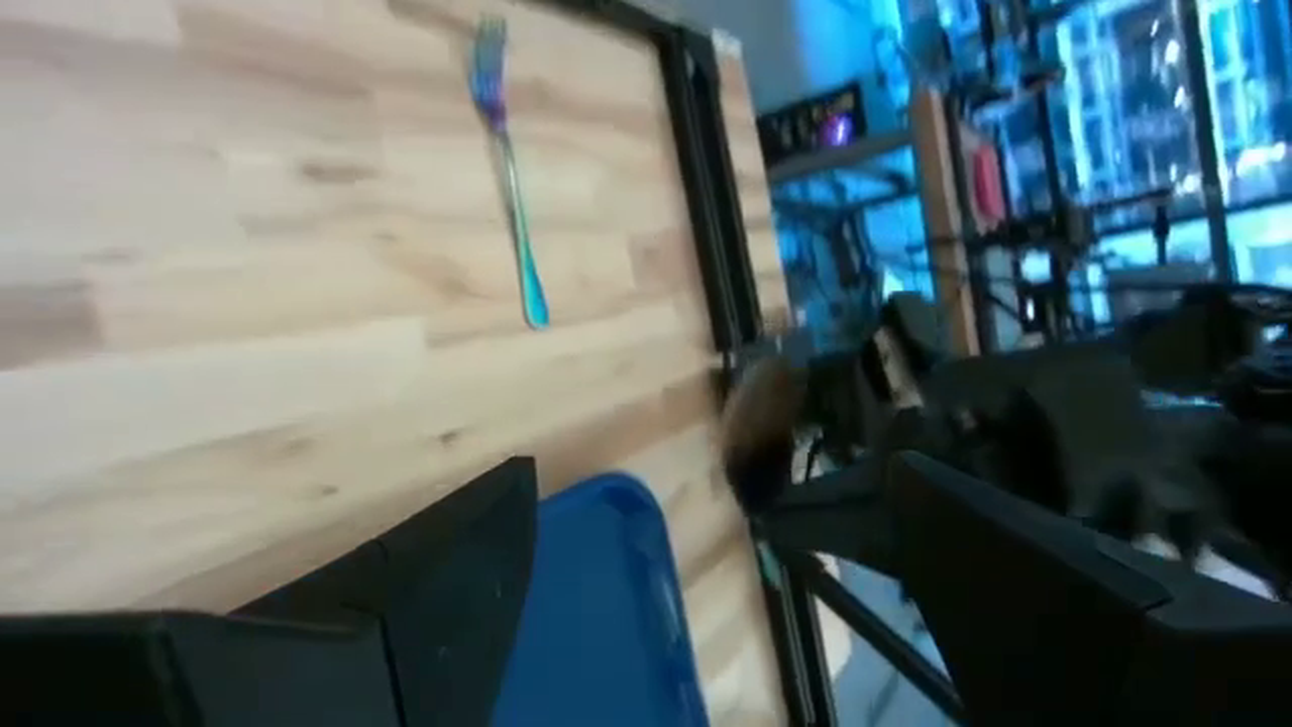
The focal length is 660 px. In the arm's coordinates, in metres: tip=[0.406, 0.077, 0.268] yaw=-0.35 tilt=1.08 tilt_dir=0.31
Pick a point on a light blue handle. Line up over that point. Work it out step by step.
Light blue handle: at (531, 285)
Going straight down, the gripper lands at: (118, 503)
Error right in the image ~ 0.212 m
Error up in the image ~ 0.154 m
Image right, in the arm's axes = (cos(yaw), sin(yaw)) = (cos(-0.35), sin(-0.35)) = (0.939, -0.343)
Image up, in the arm's axes = (-sin(yaw), cos(yaw)) = (0.343, 0.939)
Move = error right * image right + error up * image up = 0.212 * (0.939, -0.343) + 0.154 * (0.343, 0.939) = (0.252, 0.072) m
Target = tip + move = (0.406, 0.077) + (0.252, 0.072) = (0.658, 0.149) m
Length of the move = sqrt(0.252**2 + 0.072**2) = 0.262 m
Lined up before the move (within 0.02 m)? 0.262 >= 0.02, so no
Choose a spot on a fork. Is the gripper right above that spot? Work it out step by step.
Fork: at (491, 33)
Going straight down, the gripper lands at: (118, 503)
Error right in the image ~ 0.161 m
Error up in the image ~ 0.326 m
Image right, in the arm's axes = (cos(yaw), sin(yaw)) = (cos(-0.35), sin(-0.35)) = (0.939, -0.343)
Image up, in the arm's axes = (-sin(yaw), cos(yaw)) = (0.343, 0.939)
Move = error right * image right + error up * image up = 0.161 * (0.939, -0.343) + 0.326 * (0.343, 0.939) = (0.263, 0.251) m
Target = tip + move = (0.406, 0.077) + (0.263, 0.251) = (0.669, 0.328) m
Length of the move = sqrt(0.263**2 + 0.251**2) = 0.364 m
Lined up (within 0.02 m)? 0.364 >= 0.02, so no
